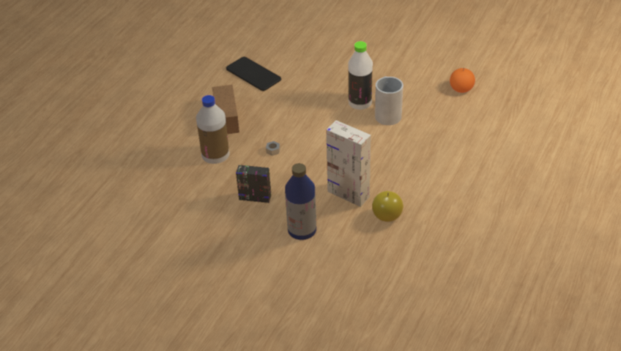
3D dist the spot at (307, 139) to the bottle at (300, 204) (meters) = 0.36
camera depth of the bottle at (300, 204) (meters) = 2.00
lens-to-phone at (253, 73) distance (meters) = 2.51
